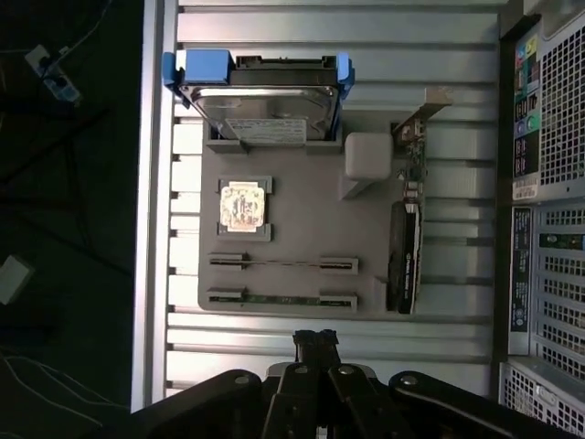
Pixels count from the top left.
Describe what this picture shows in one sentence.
Seen from above, computer parts sit in a grey fixture on a ribbed metal surface, with a black gripper at the bottom edge and perforated metal equipment on the right.
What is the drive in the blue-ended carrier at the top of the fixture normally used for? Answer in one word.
Storage
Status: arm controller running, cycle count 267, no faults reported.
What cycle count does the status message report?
267 cycles
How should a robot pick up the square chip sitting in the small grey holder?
Grip it gently by its edges and lift it straight up, without touching its contacts.
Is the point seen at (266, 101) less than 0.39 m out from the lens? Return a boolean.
true
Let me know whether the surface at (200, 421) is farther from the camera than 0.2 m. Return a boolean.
false
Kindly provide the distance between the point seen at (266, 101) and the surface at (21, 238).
1.417 m
